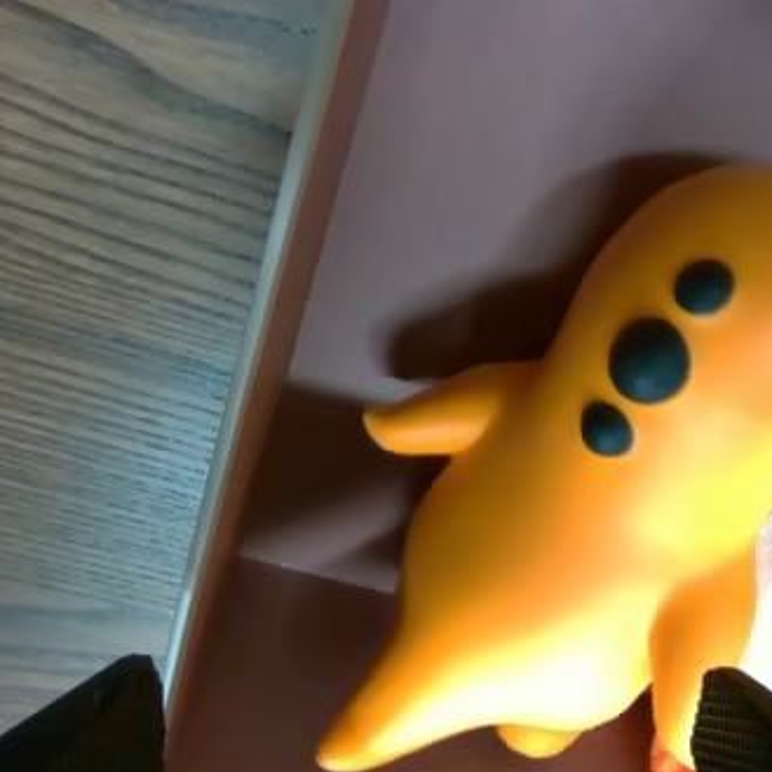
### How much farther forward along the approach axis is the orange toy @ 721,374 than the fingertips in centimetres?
Roughly 5 centimetres

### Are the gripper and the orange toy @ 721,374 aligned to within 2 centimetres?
No

